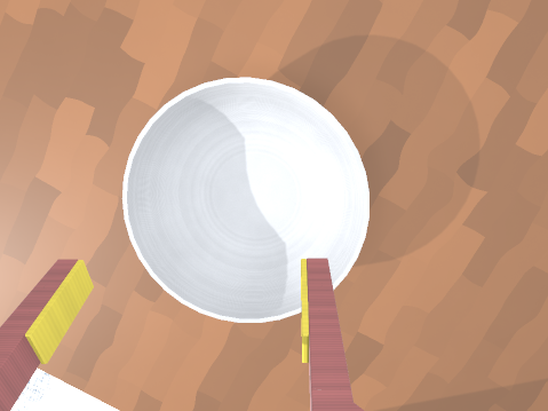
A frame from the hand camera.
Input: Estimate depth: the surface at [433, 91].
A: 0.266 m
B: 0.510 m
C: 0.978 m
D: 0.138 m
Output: A
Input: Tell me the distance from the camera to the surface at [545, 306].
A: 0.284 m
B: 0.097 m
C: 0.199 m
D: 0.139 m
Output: A
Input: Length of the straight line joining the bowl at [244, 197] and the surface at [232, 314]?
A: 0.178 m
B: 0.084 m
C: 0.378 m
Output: B
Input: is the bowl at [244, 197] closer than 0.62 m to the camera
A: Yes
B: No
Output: A
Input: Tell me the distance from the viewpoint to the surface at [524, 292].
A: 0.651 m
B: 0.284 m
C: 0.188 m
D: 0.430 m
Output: B
